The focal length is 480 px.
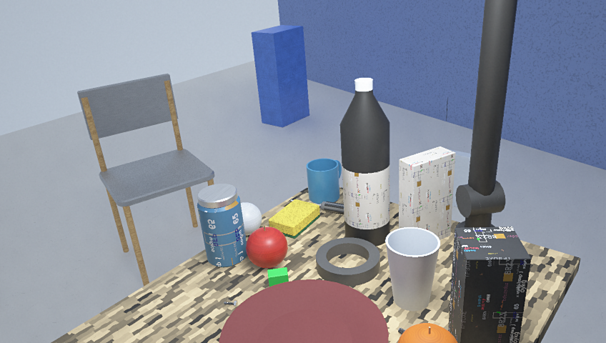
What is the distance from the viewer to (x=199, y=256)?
0.928 m

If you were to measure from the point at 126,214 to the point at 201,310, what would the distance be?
136.0cm

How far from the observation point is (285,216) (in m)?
0.984

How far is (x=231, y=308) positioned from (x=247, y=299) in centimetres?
3.9

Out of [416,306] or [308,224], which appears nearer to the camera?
[416,306]

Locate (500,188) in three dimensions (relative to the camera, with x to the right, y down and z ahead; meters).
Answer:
(0.341, 0.029, 0.831)

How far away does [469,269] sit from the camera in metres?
0.576

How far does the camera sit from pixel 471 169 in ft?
2.695

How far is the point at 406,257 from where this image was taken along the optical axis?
0.696m

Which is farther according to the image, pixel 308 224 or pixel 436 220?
pixel 308 224

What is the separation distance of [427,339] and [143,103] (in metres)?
2.007

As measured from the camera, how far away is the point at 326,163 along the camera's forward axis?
1.112m

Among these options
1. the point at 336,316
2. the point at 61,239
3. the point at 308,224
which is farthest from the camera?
the point at 61,239

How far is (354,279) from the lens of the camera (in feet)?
2.653

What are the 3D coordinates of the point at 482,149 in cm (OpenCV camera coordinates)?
(29.3, -3.6, 79.0)

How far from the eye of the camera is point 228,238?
860 millimetres

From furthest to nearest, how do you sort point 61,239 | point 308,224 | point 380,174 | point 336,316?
point 61,239
point 308,224
point 380,174
point 336,316

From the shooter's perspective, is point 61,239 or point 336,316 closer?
point 336,316

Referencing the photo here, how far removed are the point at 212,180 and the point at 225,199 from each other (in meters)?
1.380

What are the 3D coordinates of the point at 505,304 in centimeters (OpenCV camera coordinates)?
(24.9, 16.3, 59.3)

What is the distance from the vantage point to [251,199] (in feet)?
9.533

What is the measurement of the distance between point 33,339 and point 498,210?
6.266 ft

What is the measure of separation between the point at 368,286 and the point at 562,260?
341mm
